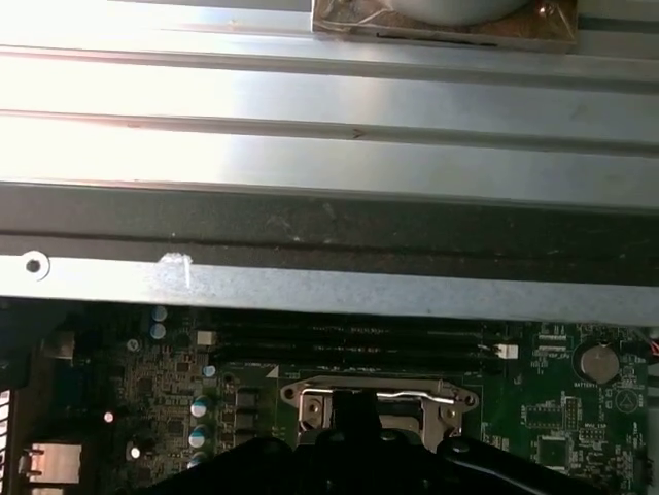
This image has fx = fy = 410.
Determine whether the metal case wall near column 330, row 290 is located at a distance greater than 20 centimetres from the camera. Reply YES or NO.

NO

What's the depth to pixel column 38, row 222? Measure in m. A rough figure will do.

About 0.07 metres

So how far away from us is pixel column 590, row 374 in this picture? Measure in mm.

About 208 millimetres

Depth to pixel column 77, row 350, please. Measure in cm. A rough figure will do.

About 19 centimetres

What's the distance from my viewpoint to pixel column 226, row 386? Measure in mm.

About 210 millimetres

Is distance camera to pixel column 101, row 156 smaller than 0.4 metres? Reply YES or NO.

YES

